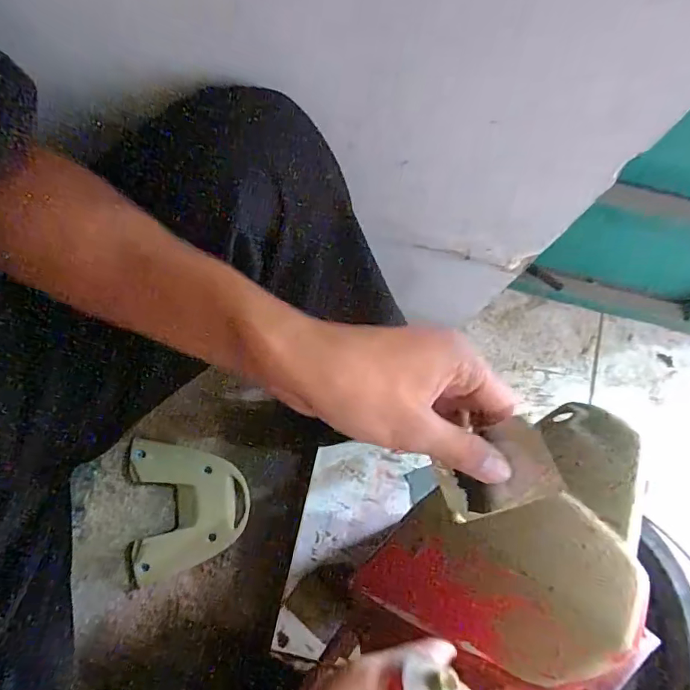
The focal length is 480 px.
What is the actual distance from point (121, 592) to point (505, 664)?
0.574 m

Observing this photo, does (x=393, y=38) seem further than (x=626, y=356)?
No

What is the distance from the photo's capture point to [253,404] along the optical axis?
73.1 centimetres

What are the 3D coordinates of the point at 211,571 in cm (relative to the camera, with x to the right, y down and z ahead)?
(-20.4, 34.3, 67.3)

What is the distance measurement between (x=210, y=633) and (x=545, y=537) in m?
0.529

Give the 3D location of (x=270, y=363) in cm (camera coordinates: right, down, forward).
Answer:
(-3.8, 1.0, 23.0)

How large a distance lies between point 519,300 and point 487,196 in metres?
0.475

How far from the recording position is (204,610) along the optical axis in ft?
2.142

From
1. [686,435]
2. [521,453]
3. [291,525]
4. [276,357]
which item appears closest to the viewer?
[276,357]

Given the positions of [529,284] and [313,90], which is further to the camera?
[529,284]

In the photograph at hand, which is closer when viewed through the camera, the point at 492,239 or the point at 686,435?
the point at 492,239

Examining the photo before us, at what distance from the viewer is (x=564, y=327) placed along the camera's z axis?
81.6 cm

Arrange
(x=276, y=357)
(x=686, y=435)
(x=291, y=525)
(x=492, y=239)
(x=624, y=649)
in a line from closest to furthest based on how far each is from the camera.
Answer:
(x=276, y=357), (x=624, y=649), (x=492, y=239), (x=291, y=525), (x=686, y=435)

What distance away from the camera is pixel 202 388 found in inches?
28.59

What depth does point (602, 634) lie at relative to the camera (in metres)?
0.290

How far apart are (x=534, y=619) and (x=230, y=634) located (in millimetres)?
504

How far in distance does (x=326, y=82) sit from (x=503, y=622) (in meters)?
0.366

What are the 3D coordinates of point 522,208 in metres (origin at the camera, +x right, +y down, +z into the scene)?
(0.129, -0.097, 0.380)

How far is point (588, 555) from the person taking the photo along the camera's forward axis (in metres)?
0.330

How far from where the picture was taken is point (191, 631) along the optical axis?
63.8cm

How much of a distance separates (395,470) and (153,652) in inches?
17.24

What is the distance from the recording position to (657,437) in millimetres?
786

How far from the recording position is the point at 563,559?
33.4cm
